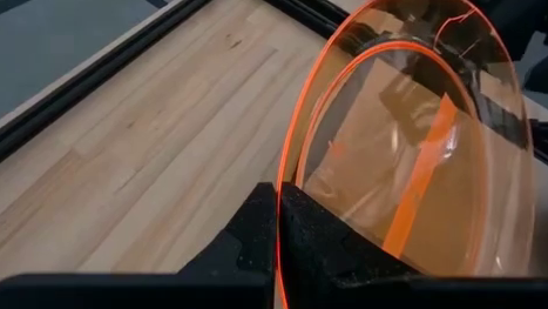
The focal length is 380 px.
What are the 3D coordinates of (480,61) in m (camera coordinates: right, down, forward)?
(0.097, -0.044, 0.184)

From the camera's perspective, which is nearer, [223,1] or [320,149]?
[320,149]

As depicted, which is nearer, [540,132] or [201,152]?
[201,152]

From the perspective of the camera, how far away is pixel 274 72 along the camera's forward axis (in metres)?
0.565

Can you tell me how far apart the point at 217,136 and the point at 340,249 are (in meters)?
0.412

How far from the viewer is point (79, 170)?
0.387 m

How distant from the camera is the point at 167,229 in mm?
389

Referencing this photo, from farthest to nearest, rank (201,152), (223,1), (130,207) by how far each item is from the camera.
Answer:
(223,1) → (201,152) → (130,207)

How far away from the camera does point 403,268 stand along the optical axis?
0.210 ft

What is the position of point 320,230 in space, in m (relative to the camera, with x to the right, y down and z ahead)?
(0.009, 0.015, 0.076)

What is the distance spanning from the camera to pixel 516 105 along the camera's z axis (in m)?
0.196

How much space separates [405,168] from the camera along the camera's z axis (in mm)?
165

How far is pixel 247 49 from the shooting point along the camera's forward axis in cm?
57.2

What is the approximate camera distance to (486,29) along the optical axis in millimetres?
182

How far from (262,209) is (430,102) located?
11.8cm

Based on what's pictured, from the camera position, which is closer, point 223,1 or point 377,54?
point 377,54

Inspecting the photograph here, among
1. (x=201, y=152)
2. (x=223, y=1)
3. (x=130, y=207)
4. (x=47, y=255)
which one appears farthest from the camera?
(x=223, y=1)

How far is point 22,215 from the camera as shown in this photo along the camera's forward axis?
1.135ft

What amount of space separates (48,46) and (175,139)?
4.605 feet

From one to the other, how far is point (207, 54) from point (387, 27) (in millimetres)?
423

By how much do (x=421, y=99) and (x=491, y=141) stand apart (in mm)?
49

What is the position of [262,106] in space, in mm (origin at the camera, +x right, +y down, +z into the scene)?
(-17, -67, 524)

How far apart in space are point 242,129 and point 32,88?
1270mm
